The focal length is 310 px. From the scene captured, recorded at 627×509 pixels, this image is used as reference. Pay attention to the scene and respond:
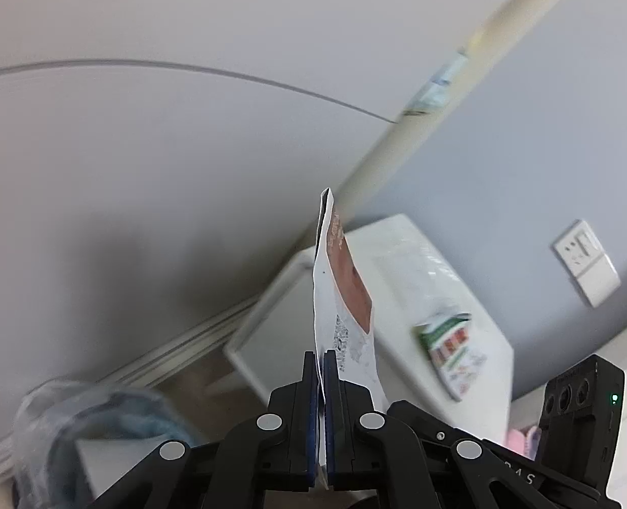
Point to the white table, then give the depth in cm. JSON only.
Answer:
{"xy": [271, 308], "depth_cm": 41.3}

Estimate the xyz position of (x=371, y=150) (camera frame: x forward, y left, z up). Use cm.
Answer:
(56.3, -10.9, 20.1)

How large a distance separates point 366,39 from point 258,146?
0.172 m

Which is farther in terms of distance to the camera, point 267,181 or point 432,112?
point 432,112

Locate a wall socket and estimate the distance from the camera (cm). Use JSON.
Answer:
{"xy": [585, 262], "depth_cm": 44.6}

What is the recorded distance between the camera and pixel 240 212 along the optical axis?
40.5 cm

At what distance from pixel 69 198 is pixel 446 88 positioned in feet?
1.949

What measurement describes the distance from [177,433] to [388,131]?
23.83 inches

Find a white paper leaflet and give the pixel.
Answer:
[345,298]

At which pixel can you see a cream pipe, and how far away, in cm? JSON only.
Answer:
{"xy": [423, 131], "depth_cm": 53.9}

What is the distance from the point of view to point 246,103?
250mm

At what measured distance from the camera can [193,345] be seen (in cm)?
63.0

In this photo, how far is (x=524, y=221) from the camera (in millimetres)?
501

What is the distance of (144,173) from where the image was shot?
0.223 m

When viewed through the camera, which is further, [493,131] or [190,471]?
[493,131]

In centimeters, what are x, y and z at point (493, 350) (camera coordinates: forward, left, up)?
(47.2, -32.6, -16.6)

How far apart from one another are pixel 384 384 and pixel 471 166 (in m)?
0.434

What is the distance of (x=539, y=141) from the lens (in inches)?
17.37

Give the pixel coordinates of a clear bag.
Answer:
(69, 439)

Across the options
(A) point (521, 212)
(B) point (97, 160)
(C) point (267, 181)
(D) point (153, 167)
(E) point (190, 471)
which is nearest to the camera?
(E) point (190, 471)

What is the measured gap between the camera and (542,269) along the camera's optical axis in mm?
503

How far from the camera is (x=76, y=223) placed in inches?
7.67
